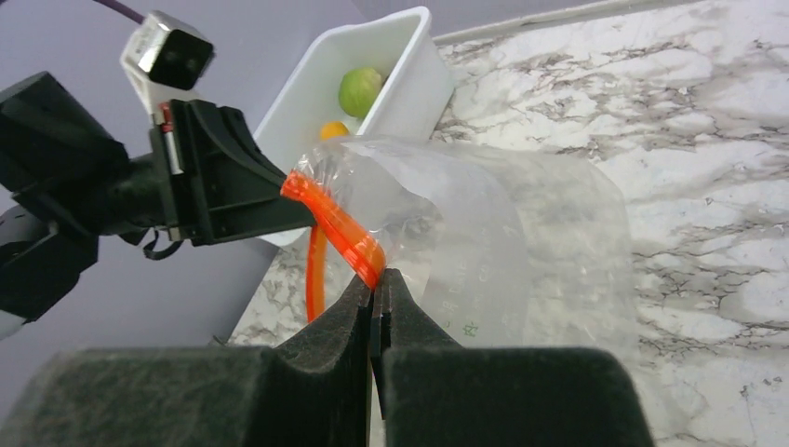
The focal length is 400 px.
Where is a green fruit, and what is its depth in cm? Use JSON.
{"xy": [363, 79], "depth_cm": 75.6}
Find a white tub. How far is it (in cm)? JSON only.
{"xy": [387, 44], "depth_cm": 70.5}
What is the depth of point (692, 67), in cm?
47.0
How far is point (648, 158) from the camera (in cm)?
45.0
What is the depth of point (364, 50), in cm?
75.7
